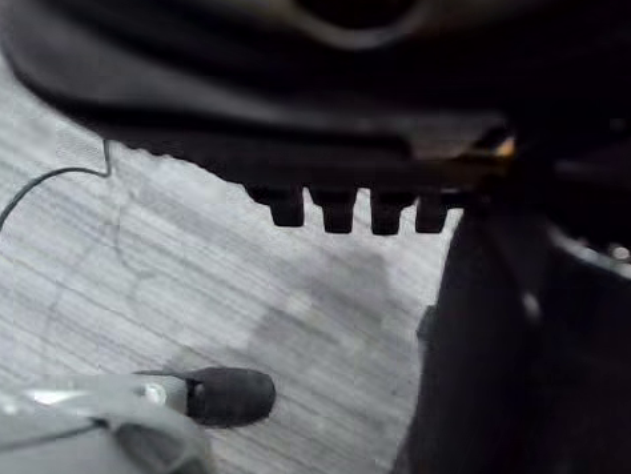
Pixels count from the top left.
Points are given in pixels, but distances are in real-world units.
Going straight from the spot at (104, 252) to the spot at (1, 317) covers 15.2 cm.
Of the spot at (145, 441) and the spot at (156, 342), the more remote from the camera is the spot at (156, 342).
The distance from the camera to the spot at (107, 212) is 63.8 cm.
The spot at (11, 103) is at a depth of 63.7 cm.
The distance between the lens and the spot at (1, 317) is 60.5 cm.
By my estimate, the spot at (104, 252) is 63.0 cm from the camera.
The camera is separated from the spot at (368, 302) by 66.7 cm.
